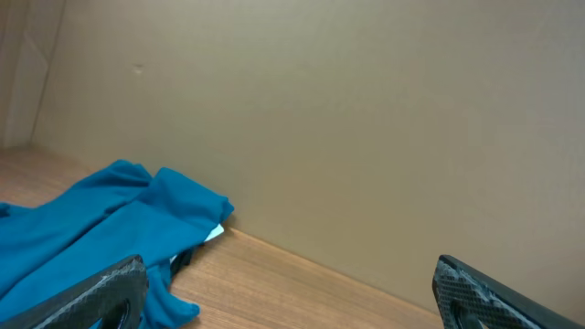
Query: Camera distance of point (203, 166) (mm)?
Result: 627 mm
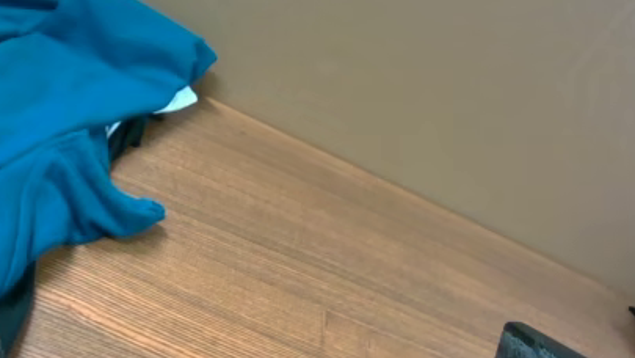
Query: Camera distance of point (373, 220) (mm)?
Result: 553 mm
